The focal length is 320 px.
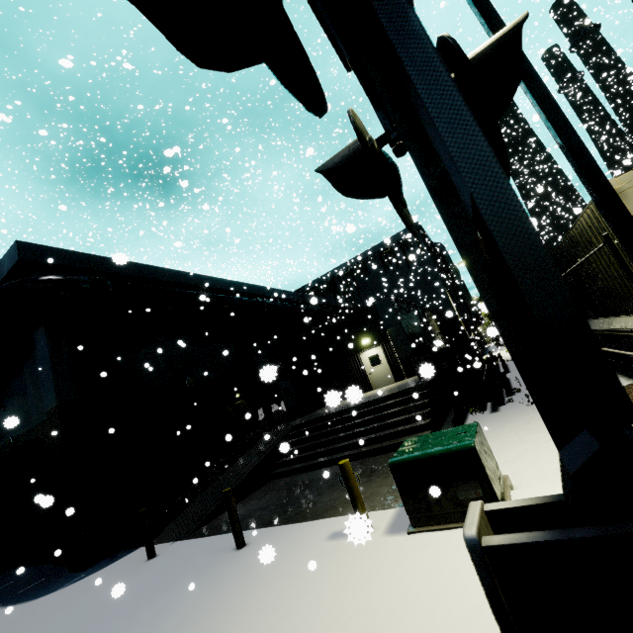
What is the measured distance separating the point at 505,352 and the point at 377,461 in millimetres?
28314

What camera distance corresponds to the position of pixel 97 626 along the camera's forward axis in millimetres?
5520

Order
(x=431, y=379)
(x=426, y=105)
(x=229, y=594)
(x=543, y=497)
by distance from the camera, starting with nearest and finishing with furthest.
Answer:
(x=426, y=105), (x=543, y=497), (x=229, y=594), (x=431, y=379)

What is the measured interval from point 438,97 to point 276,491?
11731 mm

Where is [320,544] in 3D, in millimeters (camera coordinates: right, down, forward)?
(77, 3965, 5504)

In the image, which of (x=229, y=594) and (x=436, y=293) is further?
(x=436, y=293)

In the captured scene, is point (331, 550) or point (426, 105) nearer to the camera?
point (426, 105)

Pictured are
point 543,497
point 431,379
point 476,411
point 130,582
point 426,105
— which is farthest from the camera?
point 431,379

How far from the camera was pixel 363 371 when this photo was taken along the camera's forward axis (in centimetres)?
2016

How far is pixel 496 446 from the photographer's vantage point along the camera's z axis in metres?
7.55

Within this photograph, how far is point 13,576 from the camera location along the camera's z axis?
1188 cm

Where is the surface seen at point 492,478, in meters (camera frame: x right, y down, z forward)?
(2.53, 2.33, 4.55)

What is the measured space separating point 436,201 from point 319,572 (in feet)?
18.1

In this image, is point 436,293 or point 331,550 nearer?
point 331,550

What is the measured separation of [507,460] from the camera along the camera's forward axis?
6.53 m

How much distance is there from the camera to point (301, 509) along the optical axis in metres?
7.81

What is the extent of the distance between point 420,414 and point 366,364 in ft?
31.2

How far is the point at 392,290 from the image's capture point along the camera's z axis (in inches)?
1415

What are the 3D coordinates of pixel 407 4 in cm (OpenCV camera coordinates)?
(18, -62, 63)

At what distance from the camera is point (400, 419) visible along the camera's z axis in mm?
10961

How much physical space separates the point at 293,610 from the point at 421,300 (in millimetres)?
32937

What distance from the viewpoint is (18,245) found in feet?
35.2

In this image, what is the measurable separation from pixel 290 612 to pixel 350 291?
35376 millimetres
